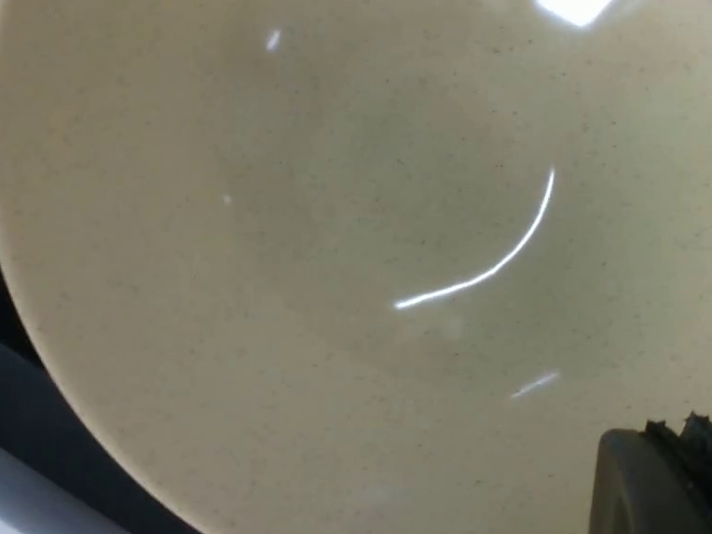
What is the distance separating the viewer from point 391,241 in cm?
25.7

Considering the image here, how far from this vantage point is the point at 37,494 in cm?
21.3

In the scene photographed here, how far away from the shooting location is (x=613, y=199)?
0.842 ft

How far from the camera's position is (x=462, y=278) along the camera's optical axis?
26.0 cm

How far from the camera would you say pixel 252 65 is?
0.23 m

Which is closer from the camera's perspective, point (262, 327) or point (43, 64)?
point (43, 64)

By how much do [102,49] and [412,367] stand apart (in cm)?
12.5

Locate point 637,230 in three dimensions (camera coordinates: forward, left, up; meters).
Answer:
(0.253, -0.085, 0.011)

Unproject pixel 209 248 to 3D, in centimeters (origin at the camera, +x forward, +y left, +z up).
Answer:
(23.0, 4.0, 0.5)

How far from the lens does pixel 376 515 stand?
0.697 ft

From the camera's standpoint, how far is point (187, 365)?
21.1 cm

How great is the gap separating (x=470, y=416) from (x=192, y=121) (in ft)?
0.38

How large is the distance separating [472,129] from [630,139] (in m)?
0.05

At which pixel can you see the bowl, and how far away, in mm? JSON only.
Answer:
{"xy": [411, 215], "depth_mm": 257}

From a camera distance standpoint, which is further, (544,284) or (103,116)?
(544,284)

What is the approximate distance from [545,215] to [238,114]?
0.326ft

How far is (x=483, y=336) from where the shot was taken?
0.26 metres
